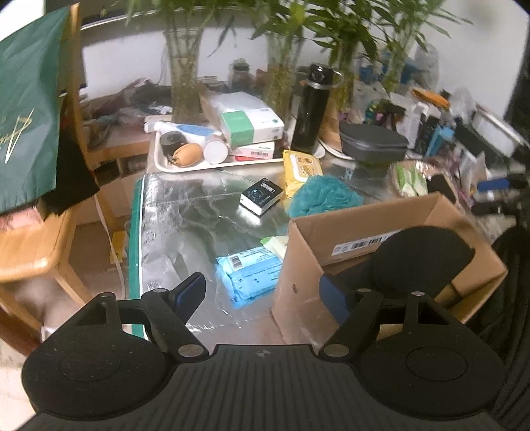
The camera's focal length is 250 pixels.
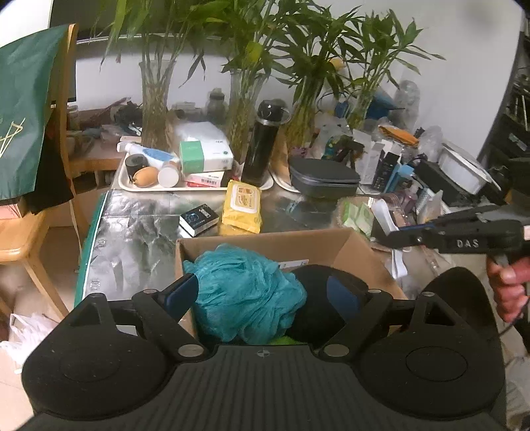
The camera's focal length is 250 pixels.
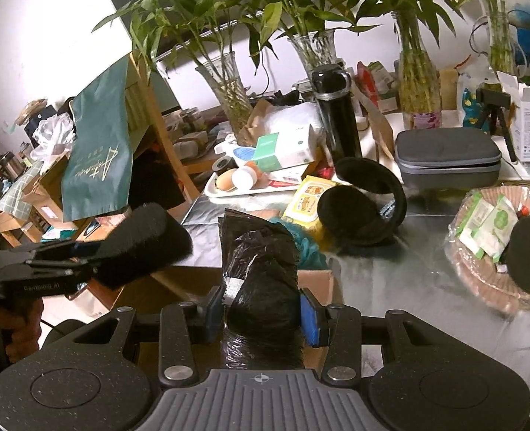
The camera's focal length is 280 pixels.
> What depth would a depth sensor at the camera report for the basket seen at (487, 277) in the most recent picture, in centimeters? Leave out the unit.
29.5
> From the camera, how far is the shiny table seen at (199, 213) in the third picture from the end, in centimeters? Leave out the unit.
44.0
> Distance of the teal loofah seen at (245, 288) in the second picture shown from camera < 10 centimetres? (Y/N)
N
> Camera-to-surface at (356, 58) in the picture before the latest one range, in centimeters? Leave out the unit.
68.3
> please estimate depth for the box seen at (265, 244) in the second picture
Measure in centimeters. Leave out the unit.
31.5
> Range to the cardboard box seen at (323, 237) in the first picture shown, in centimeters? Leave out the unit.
25.0
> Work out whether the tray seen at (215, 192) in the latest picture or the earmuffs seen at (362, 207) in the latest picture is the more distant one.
tray
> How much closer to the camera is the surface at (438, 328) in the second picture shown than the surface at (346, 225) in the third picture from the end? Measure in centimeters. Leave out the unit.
19.2
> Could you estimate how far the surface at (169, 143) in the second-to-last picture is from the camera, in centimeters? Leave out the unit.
61.2
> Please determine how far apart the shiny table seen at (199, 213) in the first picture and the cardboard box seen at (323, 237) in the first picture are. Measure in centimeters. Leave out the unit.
26.4
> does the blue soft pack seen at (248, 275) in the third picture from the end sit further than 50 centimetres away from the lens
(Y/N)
N
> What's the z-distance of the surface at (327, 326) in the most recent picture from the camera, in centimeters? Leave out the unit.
8.5
